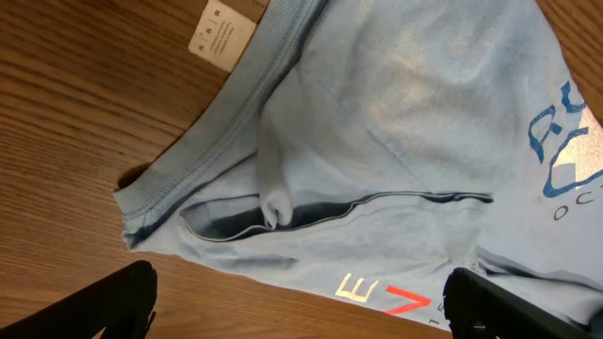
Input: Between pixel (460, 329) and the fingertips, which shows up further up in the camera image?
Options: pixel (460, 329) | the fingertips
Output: the fingertips
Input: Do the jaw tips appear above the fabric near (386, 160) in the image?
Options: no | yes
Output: no
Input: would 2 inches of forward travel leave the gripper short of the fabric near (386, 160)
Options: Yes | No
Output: Yes
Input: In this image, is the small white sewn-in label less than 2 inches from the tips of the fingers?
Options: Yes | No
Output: No
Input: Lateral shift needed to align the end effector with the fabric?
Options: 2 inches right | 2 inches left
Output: 2 inches right
